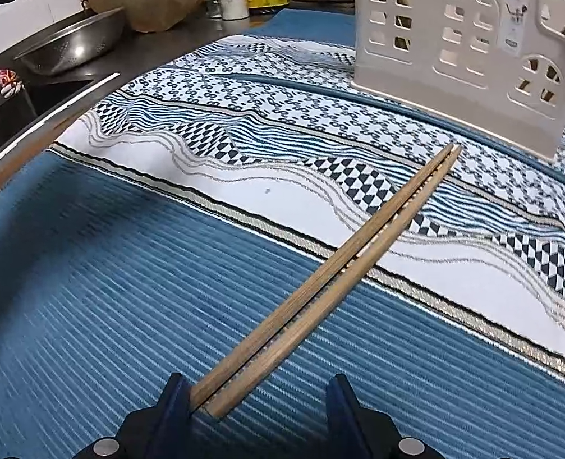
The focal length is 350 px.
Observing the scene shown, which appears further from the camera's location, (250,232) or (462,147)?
(462,147)

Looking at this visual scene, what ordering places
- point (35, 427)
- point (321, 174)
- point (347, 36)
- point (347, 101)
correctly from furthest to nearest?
1. point (347, 36)
2. point (347, 101)
3. point (321, 174)
4. point (35, 427)

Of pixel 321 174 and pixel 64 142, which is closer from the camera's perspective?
pixel 321 174

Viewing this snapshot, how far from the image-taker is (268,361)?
0.130m

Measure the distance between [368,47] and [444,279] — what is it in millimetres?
210

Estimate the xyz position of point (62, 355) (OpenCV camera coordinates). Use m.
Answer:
(-0.106, 0.057, 0.134)

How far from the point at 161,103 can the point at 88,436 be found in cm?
29.6

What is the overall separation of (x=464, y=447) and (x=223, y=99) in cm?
30.1

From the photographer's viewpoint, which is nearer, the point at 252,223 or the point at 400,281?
the point at 400,281

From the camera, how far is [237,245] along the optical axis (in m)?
0.175

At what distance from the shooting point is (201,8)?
0.720 m

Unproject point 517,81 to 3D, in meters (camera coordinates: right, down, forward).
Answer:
(0.176, -0.121, 0.199)

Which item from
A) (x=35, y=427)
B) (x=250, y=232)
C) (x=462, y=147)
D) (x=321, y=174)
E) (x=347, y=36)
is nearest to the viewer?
(x=35, y=427)

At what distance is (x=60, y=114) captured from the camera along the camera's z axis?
0.395m

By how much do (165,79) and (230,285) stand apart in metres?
0.282

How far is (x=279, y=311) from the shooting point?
145 mm

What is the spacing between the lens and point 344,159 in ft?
0.725

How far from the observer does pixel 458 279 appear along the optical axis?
6.02 inches

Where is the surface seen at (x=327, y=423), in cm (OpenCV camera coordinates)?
(1.7, 6.9, 11.0)

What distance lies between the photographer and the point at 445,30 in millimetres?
209

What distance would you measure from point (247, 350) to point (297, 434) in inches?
1.58

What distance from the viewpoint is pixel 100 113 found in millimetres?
311

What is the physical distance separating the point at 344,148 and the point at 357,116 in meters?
0.050
